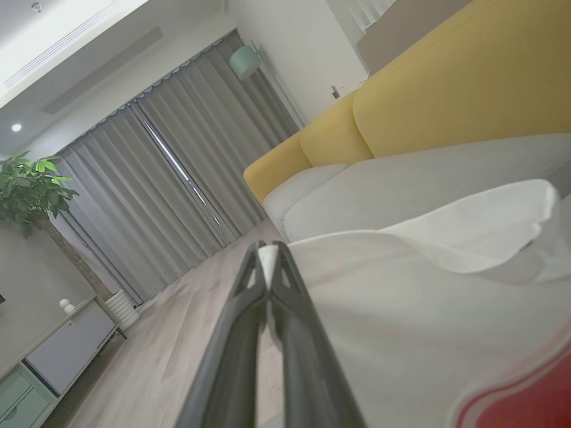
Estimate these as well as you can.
**the depth at the yellow backrest at <481, 89> (meters)?**
0.79m.

**Pixel <16, 249> or pixel <34, 330>: which one is farther away from the camera?**
Pixel <16, 249>.

**How far is the yellow backrest at <481, 89> from pixel <34, 330> (meters)?**
3.06m.

**From the camera's point of view, is pixel <62, 166> more than 2m away?**
Yes.

**how far away is pixel <144, 18> from the camera in this shot
In meters, please.**
2.67m.

**Distance, pixel <62, 166> to pixel <144, 18> (meters)?**
1.90m.

**Of the two, pixel <38, 83> and pixel <193, 16>, which is closest to the camera?**
Pixel <38, 83>.

**Find the depth of pixel <111, 308>. In meters, please.**
2.66m.

